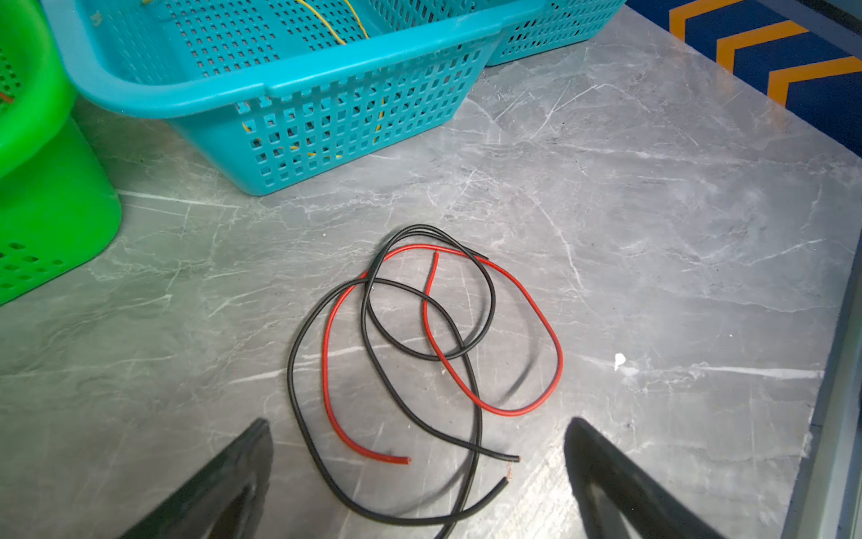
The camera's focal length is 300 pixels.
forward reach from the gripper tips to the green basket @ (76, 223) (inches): 3.6
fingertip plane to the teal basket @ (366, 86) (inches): 5.4
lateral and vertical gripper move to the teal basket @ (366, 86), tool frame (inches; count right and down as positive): (-1.3, -3.7)
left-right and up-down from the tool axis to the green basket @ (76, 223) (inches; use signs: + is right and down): (-7.3, -1.3)
